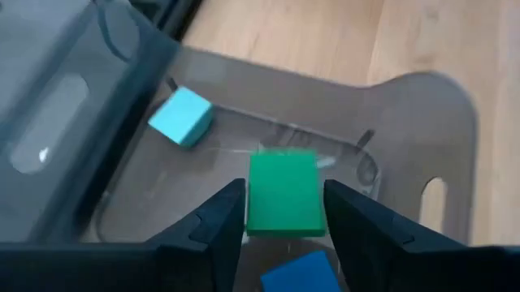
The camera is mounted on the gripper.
Which side of the green block seen at (284, 203) would I tap, right or left as seen in the image, to move it closer to the blue block seen at (181, 120)?
Answer: right
If the green block seen at (284, 203) were stacked directly on top of the blue block seen at (181, 120), which way would the green block seen at (284, 203) have to shift sideways in the image: right or left?
Answer: left
Considering only the blue block seen at (181, 120) and the green block seen at (284, 203), is the green block seen at (284, 203) in the foreground or the background?
Answer: the foreground
